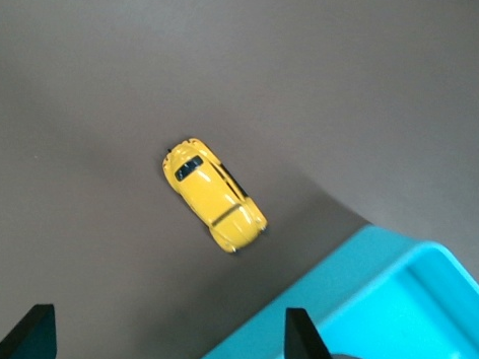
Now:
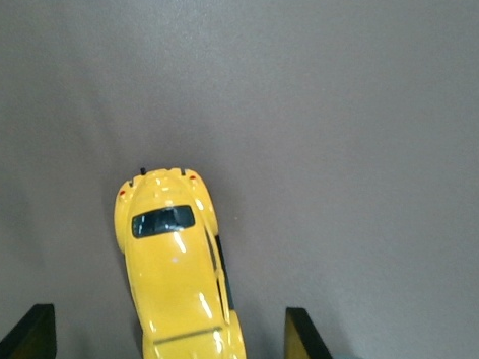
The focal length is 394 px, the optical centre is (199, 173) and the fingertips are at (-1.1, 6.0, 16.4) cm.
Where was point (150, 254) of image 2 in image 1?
[191, 186]
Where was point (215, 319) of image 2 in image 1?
[235, 201]
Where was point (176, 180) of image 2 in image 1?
[186, 146]
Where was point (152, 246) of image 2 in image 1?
[190, 182]
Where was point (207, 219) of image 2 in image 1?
[209, 157]
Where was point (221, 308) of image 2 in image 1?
[236, 195]
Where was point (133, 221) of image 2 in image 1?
[175, 174]
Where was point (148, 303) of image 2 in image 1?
[202, 210]
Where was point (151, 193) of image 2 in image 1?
[178, 158]
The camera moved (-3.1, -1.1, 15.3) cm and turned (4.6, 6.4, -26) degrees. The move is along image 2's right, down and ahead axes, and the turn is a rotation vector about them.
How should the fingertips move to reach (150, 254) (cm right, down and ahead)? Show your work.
Match in image 1: (191, 186)
Lens distortion: small
With the camera's turn undone = (191, 186) rotated by (-4.6, -6.4, 26) degrees = (136, 202)
Parallax in y = 202 - 254 = -52 px
Pixels from centre = 202 - 173 = 29 px
Depth = (focal length · move down - pixels from centre · move ahead) / parallax = (394 · (-1.1) - 29 · 15.3) / (-52) = (-433.4 - 443.7) / (-52) = -877.1 / (-52) = 16.9 cm
Right of the camera = (x - centre x) · depth / focal length = (150 - 199) · 16.9 / 394 = -2.1 cm
Down from the camera = (y - centre y) · depth / focal length = (254 - 173) · 16.9 / 394 = 3.5 cm
From the fingertips = (right, down, depth) - fingertips = (-2.1, 3.5, 16.9) - (-1.1, 6.0, 16.4) = (-1.0, -2.5, 0.5) cm
Between the fingers? no
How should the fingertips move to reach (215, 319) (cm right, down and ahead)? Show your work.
Match in image 1: (235, 201)
Lens distortion: small
With the camera's turn undone = (235, 201) rotated by (-4.6, -6.4, 26) degrees = (169, 235)
Parallax in y = 235 - 319 = -84 px
Pixels from centre = 235 - 173 = 62 px
Depth = (focal length · move down - pixels from centre · move ahead) / parallax = (394 · (-1.1) - 62 · 15.3) / (-84) = (-433.4 - 948.6) / (-84) = -1382 / (-84) = 16.5 cm
Right of the camera = (x - centre x) · depth / focal length = (215 - 199) · 16.5 / 394 = 0.7 cm
Down from the camera = (y - centre y) · depth / focal length = (319 - 173) · 16.5 / 394 = 6.1 cm
From the fingertips = (right, down, depth) - fingertips = (0.7, 6.1, 16.5) - (-1.1, 6.0, 16.4) = (1.8, 0.1, 0.1) cm
Between the fingers? yes
